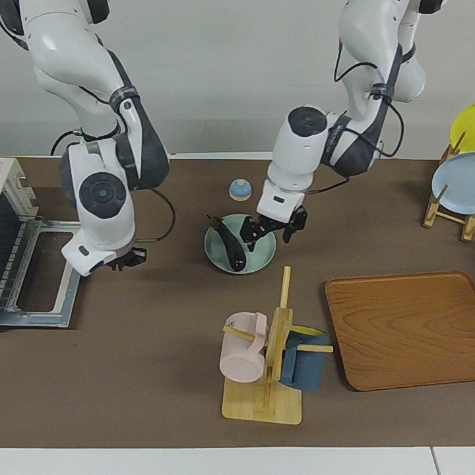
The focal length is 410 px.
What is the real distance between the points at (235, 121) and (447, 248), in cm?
115.7
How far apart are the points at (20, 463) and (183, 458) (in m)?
0.306
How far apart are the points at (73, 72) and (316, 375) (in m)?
0.663
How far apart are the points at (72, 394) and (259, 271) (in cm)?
49.8
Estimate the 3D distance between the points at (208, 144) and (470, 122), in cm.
118.3
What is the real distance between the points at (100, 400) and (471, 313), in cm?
85.7
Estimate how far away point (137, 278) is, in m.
0.996
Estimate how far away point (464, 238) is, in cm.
108.1
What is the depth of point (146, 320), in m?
0.935
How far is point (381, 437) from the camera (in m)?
0.794
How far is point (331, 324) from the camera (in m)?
0.934
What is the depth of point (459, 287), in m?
0.993
